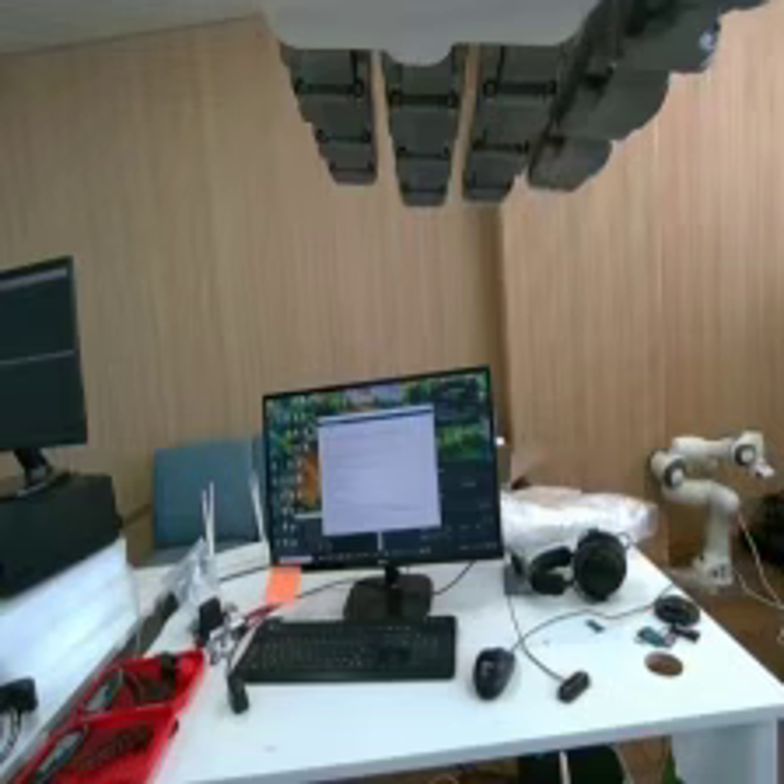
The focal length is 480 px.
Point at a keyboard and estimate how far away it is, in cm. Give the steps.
Pixel: (281, 652)
Endpoints: (246, 652), (452, 648)
Apparent size = sqrt((452 - 246)^2 + (652 - 648)^2) = 206 px
Real size ≈ 41.9 cm
Depth = focal length * real size / apparent size = 480 * 41.9 / 206 = 97.6 cm
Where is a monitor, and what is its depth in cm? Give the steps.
Pixel: (393, 474)
Endpoints: (269, 504), (499, 487)
Apparent size = sqrt((499 - 269)^2 + (504 - 487)^2) = 231 px
Real size ≈ 52.7 cm
Depth = focal length * real size / apparent size = 480 * 52.7 / 231 = 109.5 cm
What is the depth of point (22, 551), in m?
1.001
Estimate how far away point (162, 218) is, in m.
2.638
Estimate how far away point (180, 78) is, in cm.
260.1
